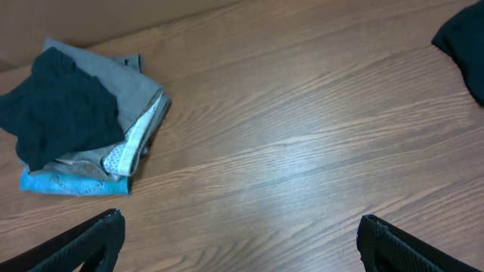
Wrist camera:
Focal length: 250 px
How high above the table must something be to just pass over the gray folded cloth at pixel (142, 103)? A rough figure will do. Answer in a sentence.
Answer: Measured up from the table, the highest point of the gray folded cloth at pixel (142, 103) is at 10 cm.
